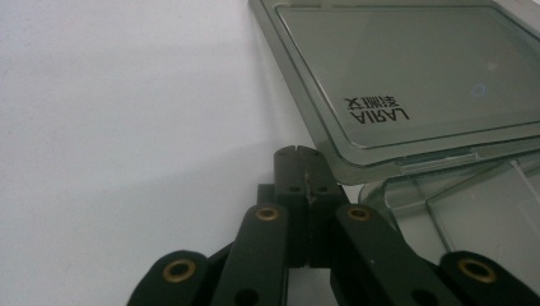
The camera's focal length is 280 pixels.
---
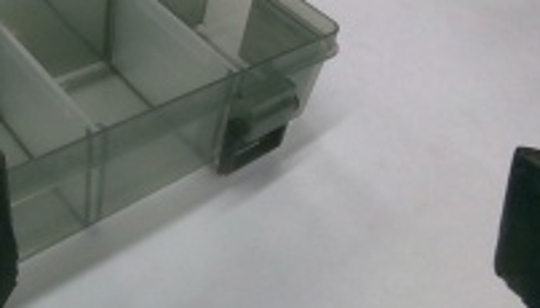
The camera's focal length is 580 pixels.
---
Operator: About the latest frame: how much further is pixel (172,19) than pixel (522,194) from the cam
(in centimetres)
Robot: 8.8 centimeters, approximately.
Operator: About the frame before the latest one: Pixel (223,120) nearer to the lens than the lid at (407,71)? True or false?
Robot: True.
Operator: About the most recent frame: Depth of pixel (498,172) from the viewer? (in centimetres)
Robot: The depth is 23.5 centimeters.
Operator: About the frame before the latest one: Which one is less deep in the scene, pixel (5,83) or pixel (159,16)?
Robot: Pixel (5,83) is the nearer one.
